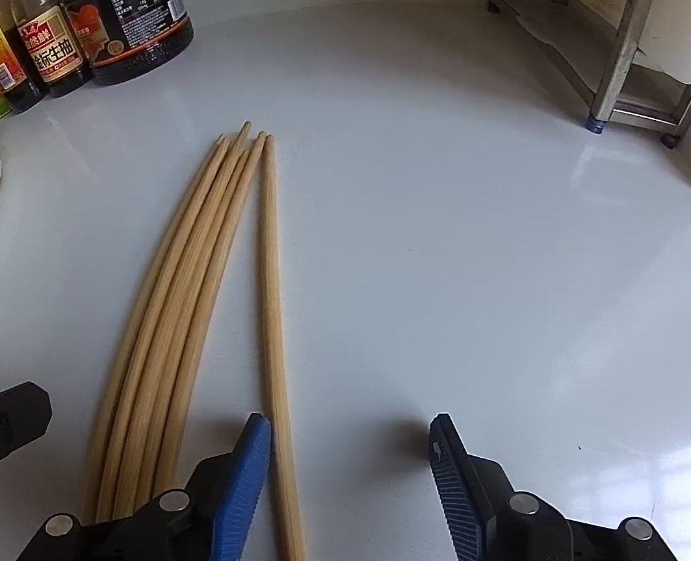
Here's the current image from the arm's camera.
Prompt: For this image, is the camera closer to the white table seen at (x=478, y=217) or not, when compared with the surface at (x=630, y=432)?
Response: nope

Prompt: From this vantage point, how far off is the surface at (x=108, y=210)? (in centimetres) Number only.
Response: 18.7

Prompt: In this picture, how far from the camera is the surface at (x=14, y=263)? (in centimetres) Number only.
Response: 17.7

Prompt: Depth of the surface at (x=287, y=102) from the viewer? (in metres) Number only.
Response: 0.220

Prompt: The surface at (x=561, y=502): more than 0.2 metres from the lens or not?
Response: nope

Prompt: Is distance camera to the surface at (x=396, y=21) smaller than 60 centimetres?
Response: yep

